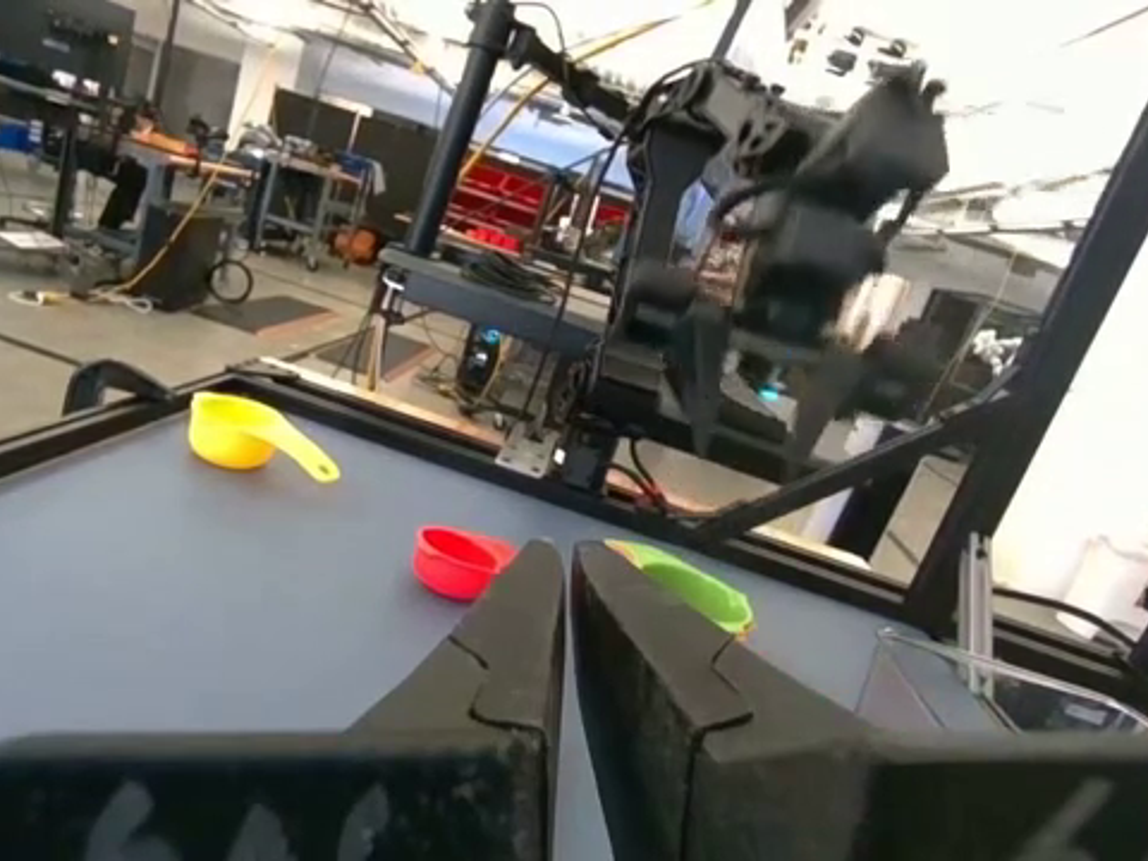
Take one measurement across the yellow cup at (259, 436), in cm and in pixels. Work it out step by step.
Actual size: about 10.1 cm
Edge pixels: (191, 426), (316, 445)
Size in the image = sqrt((316 - 191)^2 + (445 - 426)^2) = 126 px
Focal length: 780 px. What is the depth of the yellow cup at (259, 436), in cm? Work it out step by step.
Depth = focal length * actual size / size in the image = 780 * 10.1 / 126 = 62.5 cm
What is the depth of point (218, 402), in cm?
63.2
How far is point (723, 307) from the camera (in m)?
0.47
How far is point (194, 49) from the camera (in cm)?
467.6
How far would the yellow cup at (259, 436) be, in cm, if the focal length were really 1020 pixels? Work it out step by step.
Depth = focal length * actual size / size in the image = 1020 * 10.1 / 126 = 81.8 cm
